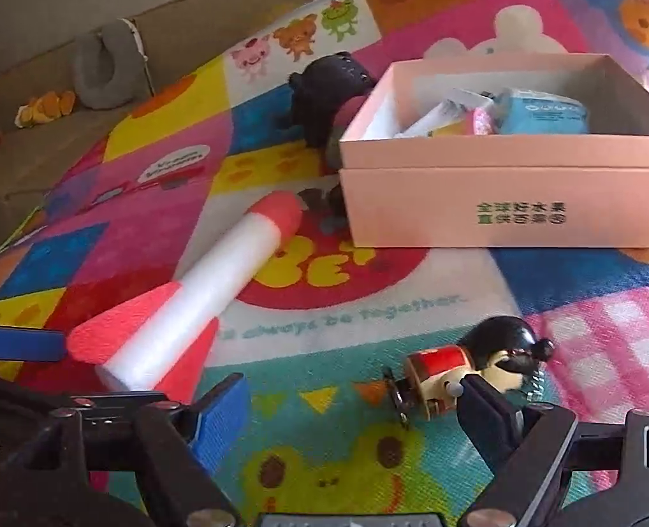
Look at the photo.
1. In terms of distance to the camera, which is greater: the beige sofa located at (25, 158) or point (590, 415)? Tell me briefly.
The beige sofa located at (25, 158), it's more distant.
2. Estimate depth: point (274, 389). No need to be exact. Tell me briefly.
Close to 21 centimetres.
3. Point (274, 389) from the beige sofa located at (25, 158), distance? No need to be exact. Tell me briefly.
132 centimetres or so.
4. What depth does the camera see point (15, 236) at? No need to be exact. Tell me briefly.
About 49 centimetres from the camera.
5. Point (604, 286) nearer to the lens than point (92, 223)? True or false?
True
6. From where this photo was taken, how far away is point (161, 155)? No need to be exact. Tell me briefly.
53 centimetres from the camera.
